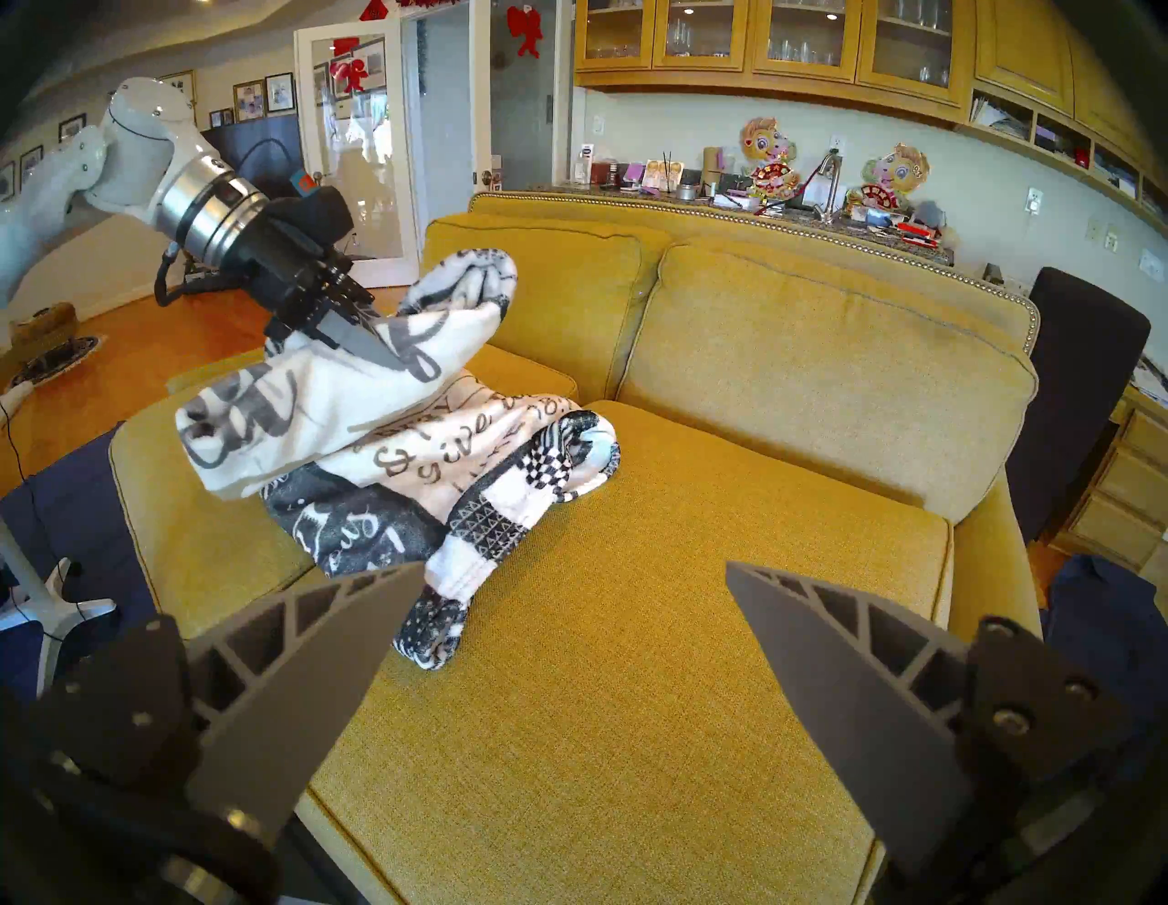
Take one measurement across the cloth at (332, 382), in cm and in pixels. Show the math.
Physical size ≈ 31.7 cm
Opposite edges: (188, 457), (514, 288)
Size in the image = √((514 − 188)² + (457 − 288)²) = 367 px
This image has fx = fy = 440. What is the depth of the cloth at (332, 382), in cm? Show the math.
Distance = focal length × physical size / size in the image = 440 × 31.7 / 367 = 38.0 cm
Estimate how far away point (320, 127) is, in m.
3.021
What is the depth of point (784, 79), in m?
1.489
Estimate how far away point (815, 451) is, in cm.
65.4
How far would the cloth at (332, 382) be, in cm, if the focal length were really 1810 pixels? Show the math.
Distance = focal length × physical size / size in the image = 1810 × 31.7 / 367 = 156.3 cm
